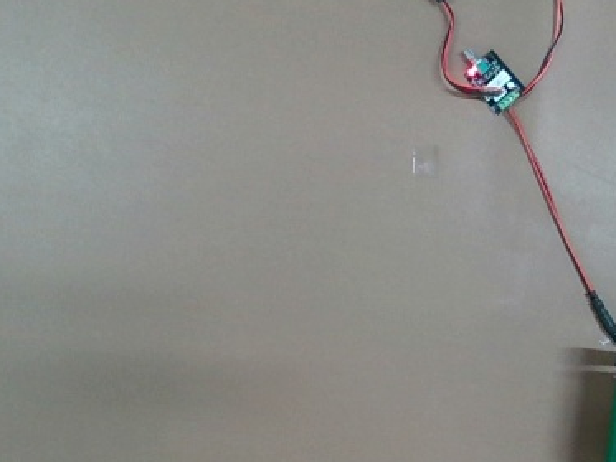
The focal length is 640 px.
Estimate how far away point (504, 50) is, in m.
0.59
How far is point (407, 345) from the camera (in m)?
0.61
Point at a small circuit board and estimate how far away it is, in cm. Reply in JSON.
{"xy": [489, 75], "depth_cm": 58.7}
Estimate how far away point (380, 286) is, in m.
0.60
